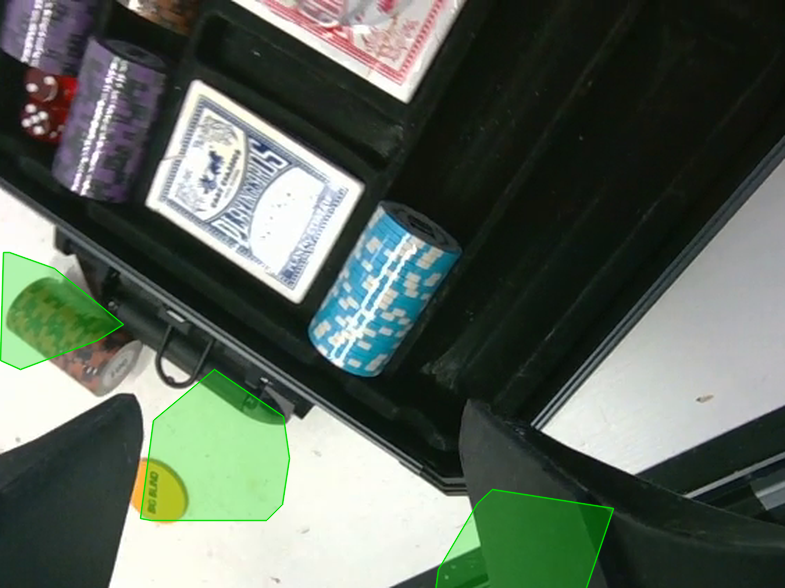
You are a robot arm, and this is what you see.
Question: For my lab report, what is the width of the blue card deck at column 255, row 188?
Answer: Maybe 63 mm.

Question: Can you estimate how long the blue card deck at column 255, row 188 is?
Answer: 90 mm or so.

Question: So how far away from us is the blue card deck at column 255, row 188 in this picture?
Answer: I'd estimate 271 mm.

